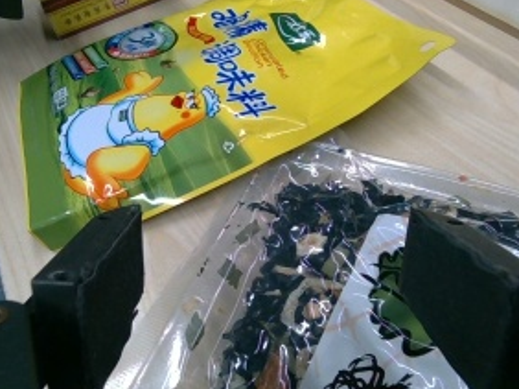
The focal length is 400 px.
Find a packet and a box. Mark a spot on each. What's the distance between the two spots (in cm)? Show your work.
Packet: pixel (161, 111), depth ≈ 18.8 cm
Box: pixel (80, 2), depth ≈ 26.9 cm
Difference across the image ≈ 11.6 cm
Depth difference = 26.9 − 18.8 = 8.1 cm
Total distance = √(difference across the image² + depth difference²) = √(11.6² + 8.1²) = 14.1 cm
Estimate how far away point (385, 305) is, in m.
0.128
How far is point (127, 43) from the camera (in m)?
0.232
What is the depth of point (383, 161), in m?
0.177
